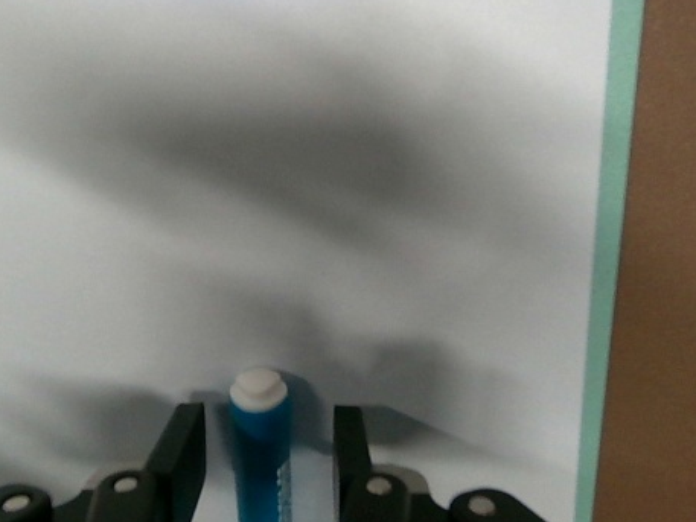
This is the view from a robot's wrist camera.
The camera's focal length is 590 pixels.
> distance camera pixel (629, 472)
It's roughly 7.1 inches from the lens.
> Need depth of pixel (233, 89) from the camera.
The depth is 5.4 inches.
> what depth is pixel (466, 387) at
Approximately 6.6 inches.
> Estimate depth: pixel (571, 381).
Its depth is about 6.6 inches.
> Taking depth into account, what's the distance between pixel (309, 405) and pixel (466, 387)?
About 1.7 inches apart.
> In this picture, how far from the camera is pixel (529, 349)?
It's roughly 6.5 inches from the lens.
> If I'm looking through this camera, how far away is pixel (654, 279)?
It's about 6.3 inches away.
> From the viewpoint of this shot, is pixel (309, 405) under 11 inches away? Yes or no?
yes
